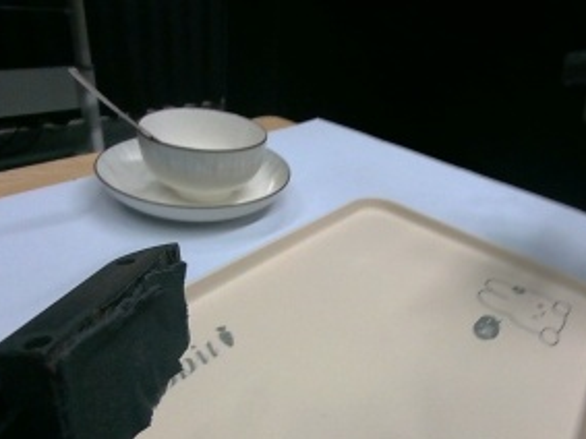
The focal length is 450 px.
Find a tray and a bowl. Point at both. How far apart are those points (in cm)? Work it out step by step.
Tray: pixel (394, 375), depth ≈ 28.9 cm
Bowl: pixel (203, 152), depth ≈ 37.3 cm
Difference across the image ≈ 22.1 cm
Depth difference = 37.3 - 28.9 = 8.4 cm
Distance = √(difference across the image² + depth difference²) = √(22.1² + 8.4²) = 23.6 cm
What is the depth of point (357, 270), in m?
0.38
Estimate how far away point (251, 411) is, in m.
0.25
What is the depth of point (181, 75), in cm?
249.8
